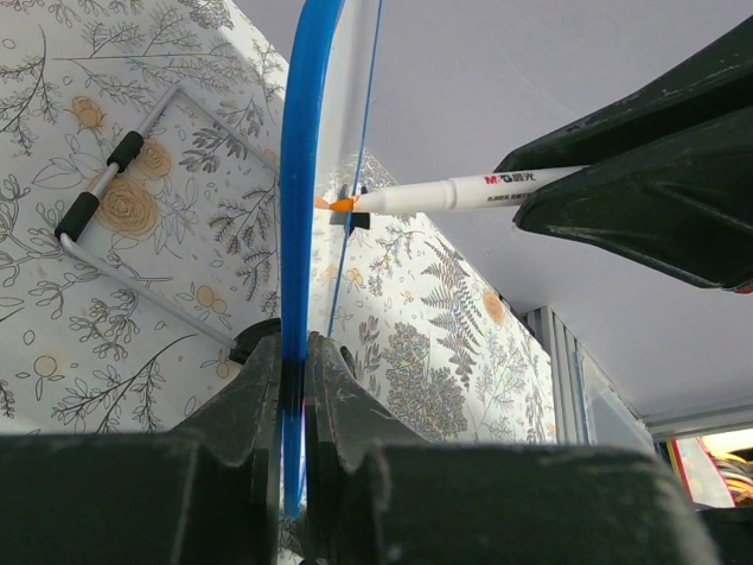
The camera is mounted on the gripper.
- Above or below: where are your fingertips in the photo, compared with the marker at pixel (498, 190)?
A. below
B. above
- A
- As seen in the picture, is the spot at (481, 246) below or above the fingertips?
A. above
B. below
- A
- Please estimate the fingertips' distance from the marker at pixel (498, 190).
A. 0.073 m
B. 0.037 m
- A
